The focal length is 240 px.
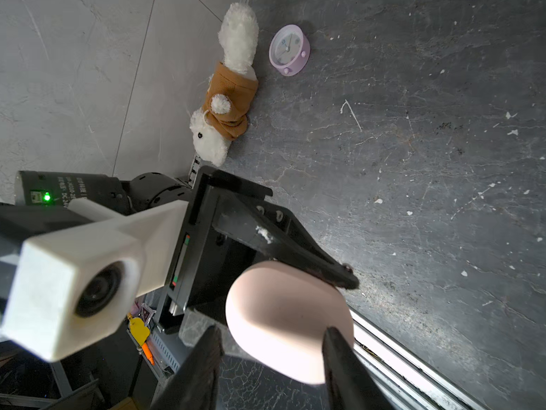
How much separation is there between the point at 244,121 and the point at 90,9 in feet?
1.12

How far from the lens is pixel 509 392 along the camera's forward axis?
0.34 m

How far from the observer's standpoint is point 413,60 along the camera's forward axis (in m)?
0.40

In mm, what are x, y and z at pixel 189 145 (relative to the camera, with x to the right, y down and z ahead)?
(-261, -174, 735)

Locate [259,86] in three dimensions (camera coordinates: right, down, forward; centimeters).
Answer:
(-3.4, -27.1, 57.5)

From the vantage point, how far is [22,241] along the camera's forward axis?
67 millimetres

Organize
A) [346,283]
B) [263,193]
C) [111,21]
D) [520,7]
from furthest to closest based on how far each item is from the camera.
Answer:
[111,21] > [520,7] > [263,193] > [346,283]

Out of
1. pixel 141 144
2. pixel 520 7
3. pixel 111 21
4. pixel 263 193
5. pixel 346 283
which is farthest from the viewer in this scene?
pixel 141 144

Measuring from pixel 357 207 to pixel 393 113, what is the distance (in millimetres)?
169

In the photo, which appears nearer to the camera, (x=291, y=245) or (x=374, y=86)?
(x=291, y=245)

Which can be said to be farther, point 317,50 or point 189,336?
point 317,50

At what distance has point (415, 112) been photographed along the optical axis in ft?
1.31

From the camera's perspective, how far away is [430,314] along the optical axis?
0.39 meters

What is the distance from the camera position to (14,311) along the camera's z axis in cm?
6.7

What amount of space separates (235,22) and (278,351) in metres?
0.50

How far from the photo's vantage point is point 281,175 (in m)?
0.54

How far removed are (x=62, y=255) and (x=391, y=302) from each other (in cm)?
46.6

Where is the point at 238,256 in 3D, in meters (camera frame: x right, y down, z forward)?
(-0.023, 0.032, 0.156)

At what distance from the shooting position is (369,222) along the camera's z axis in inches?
17.24

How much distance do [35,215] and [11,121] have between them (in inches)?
21.53

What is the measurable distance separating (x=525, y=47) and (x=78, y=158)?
82.8 centimetres

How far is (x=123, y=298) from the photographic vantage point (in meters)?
0.09

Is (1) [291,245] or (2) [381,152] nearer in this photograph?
(1) [291,245]
